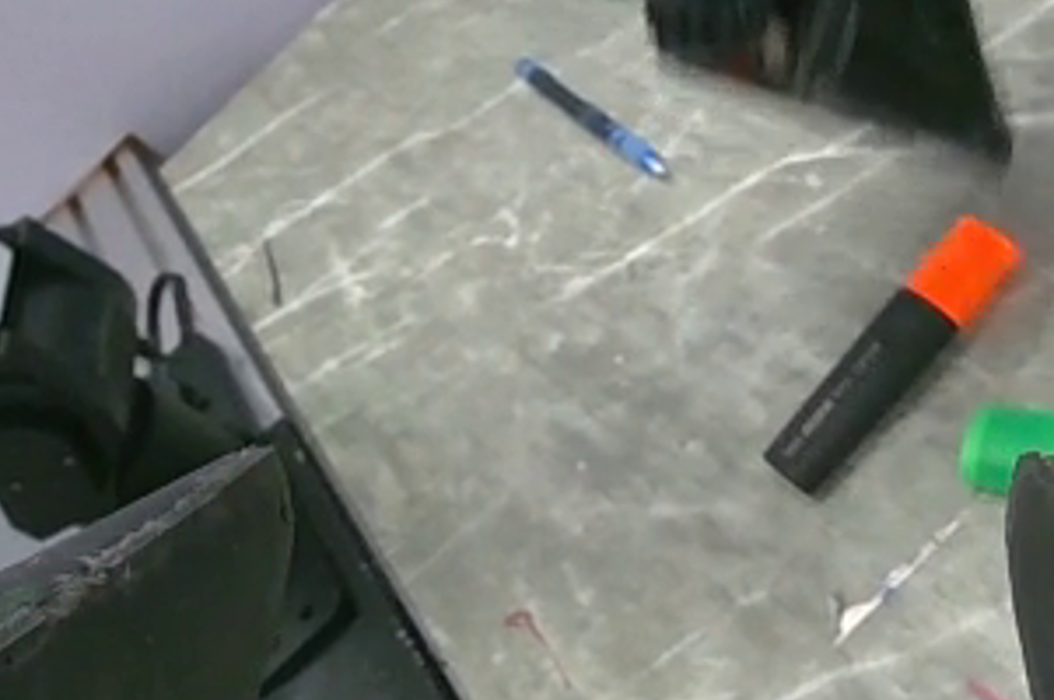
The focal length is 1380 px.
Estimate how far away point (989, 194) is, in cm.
47.6
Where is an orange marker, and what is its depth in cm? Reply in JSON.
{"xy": [961, 274], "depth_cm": 44.3}
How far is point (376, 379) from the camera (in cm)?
58.2
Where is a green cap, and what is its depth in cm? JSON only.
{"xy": [985, 467], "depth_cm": 40.9}
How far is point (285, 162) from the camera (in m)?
0.701
